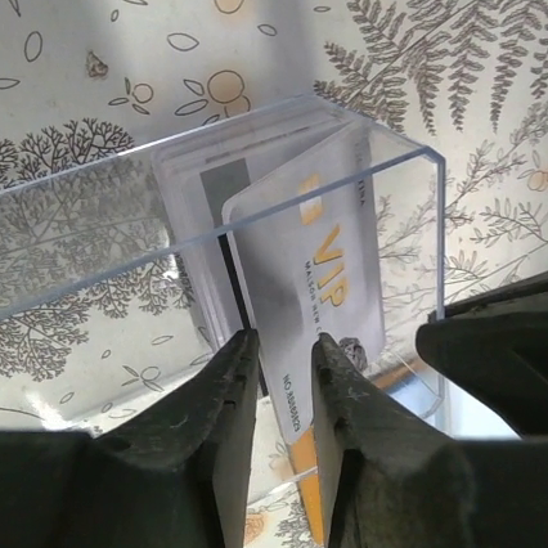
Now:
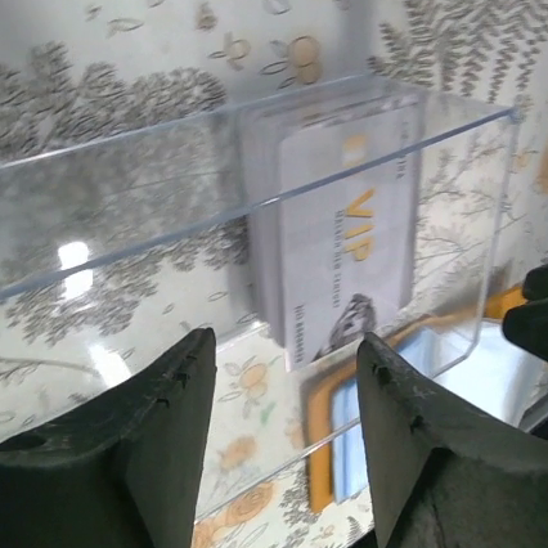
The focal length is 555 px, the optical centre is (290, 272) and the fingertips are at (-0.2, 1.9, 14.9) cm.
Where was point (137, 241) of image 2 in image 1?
[58, 287]
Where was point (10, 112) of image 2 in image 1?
out of view
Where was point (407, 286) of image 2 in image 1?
[384, 323]
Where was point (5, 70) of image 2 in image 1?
out of view
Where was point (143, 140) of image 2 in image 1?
[44, 193]
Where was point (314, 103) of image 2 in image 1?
[236, 136]
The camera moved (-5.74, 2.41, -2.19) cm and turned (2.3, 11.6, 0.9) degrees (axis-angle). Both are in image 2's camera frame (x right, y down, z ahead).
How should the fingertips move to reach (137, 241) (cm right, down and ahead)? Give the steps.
In image 1: (58, 287)
Lens distortion: small
Corrected for the turn = (58, 287) rotated by (-2.3, -11.6, -0.9) degrees = (-89, 318)
Shift in x = -89 − 137 = -226 px
Pixels from centre = -89 − 290 = -379 px
Depth = (focal length × move right − pixels from centre × move ahead) / shift = (555 × (-5.74) − (-379) × (-2.19)) / (-226) = (-3185.7 − 830.01) / (-226) = -4015.71 / (-226) = 17.8 cm
Right of the camera = (x − centre x) × depth / focal length = (137 − 290) × 17.8 / 555 = -4.9 cm
Down from the camera = (y − centre y) × depth / focal length = (241 − 272) × 17.8 / 555 = -1.0 cm
Offset = (right, down, depth) − fingertips = (-4.9, -1.0, 17.8) − (-0.2, 1.9, 14.9) = (-4.7, -2.9, 2.9) cm
Is that point where the fingertips would close? no
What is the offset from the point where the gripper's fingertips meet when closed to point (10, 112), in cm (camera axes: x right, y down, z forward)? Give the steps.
In image 1: out of view, so can't triangulate
Estimated depth ≈ 13.9 cm
Right of the camera = (x − centre x) × depth / focal length = (10 − 290) × 13.9 / 555 = -7.0 cm
Down from the camera = (y − centre y) × depth / focal length = (112 − 272) × 13.9 / 555 = -4.0 cm
Offset = (right, down, depth) − fingertips = (-7.0, -4.0, 13.9) − (-0.2, 1.9, 14.9) = (-6.8, -5.9, -1.0) cm
Is that point where the fingertips would close? no
